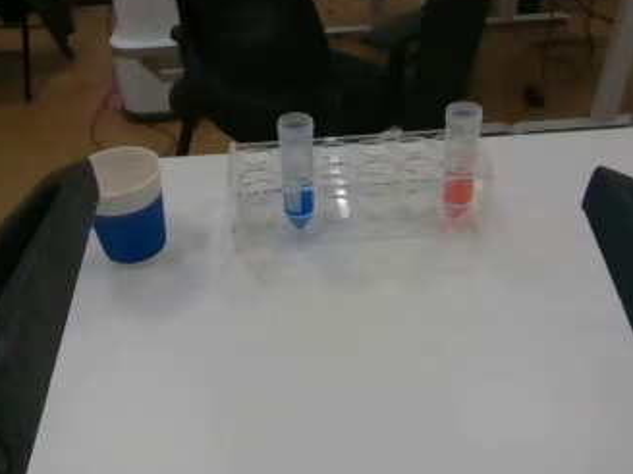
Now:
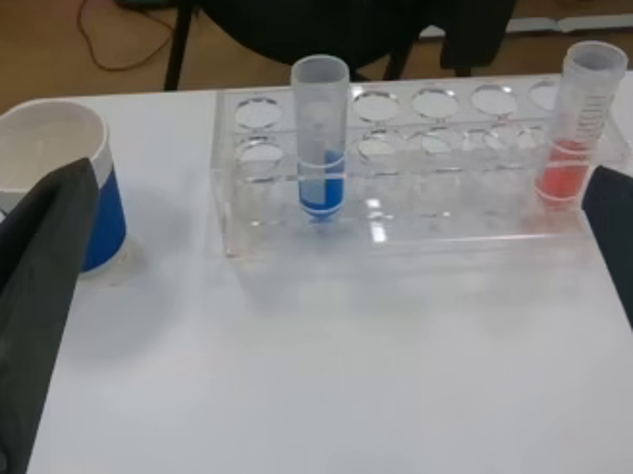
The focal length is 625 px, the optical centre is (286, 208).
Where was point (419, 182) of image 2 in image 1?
[366, 200]
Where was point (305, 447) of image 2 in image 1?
[291, 356]
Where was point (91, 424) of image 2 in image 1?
[149, 349]
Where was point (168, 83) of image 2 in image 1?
hidden
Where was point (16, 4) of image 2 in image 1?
[36, 120]
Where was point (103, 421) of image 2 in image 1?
[156, 346]
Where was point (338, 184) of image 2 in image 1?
[310, 195]
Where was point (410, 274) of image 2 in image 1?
[360, 259]
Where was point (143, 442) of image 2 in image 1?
[184, 357]
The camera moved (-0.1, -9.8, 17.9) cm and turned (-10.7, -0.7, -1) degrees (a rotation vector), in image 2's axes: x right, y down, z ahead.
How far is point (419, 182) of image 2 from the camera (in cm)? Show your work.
Match in image 1: (366, 200)
Lens distortion: small
Corrected for the turn = (366, 200) rotated by (10.7, 0.7, 1) degrees = (377, 83)
Parallax in y = 83 - 182 = -99 px
Pixels from centre = 83 - 208 = -125 px
Depth = (focal length * move down - pixels from centre * move ahead) / parallax = (625 * (-9.8) - (-125) * 17.9) / (-99) = (-6125 - (-2237.5)) / (-99) = -3887.5 / (-99) = 39.3 cm
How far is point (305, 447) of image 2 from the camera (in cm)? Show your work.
Match in image 1: (291, 356)
Lens distortion: small
Corrected for the turn = (291, 356) rotated by (10.7, 0.7, 1) degrees = (297, 237)
Parallax in y = 237 - 447 = -210 px
Pixels from centre = 237 - 208 = 29 px
Depth = (focal length * move down - pixels from centre * move ahead) / parallax = (625 * (-9.8) - 29 * 17.9) / (-210) = (-6125 - 519.1) / (-210) = -6644.1 / (-210) = 31.6 cm
